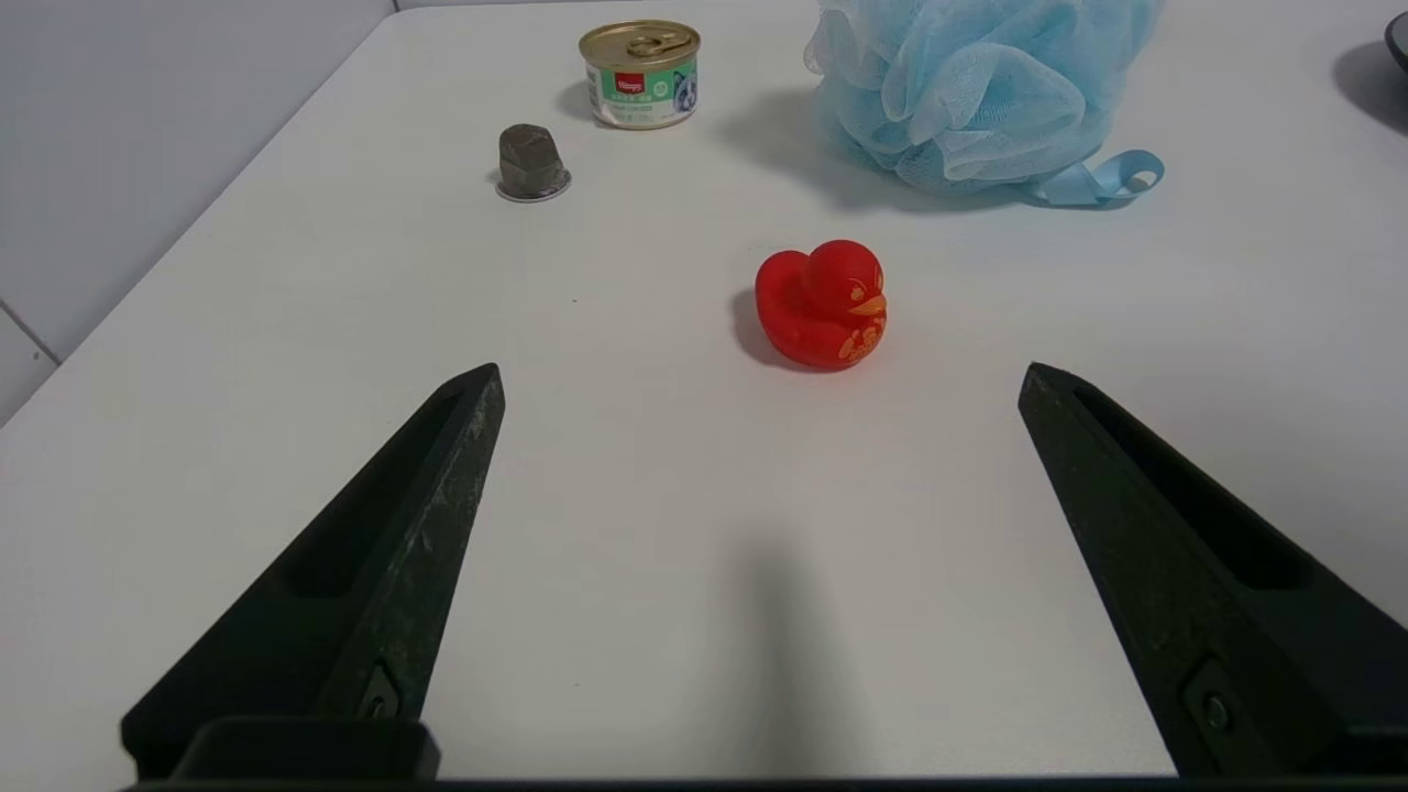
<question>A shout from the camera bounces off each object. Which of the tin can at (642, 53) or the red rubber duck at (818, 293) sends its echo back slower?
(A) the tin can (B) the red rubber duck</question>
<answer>(A)</answer>
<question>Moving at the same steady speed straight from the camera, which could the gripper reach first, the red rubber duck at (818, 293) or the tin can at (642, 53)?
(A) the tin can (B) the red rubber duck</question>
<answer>(B)</answer>
